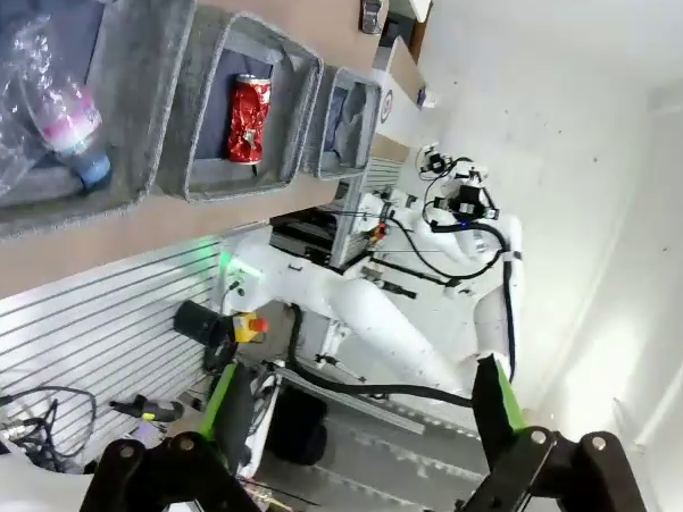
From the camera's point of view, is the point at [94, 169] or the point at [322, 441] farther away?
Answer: the point at [322, 441]
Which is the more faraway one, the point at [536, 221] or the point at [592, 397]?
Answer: the point at [536, 221]
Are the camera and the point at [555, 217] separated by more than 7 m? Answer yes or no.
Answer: no
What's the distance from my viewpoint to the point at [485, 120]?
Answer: 3.30 m
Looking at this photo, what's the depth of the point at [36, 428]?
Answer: 0.46 m
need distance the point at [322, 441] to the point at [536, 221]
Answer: 2.53 m
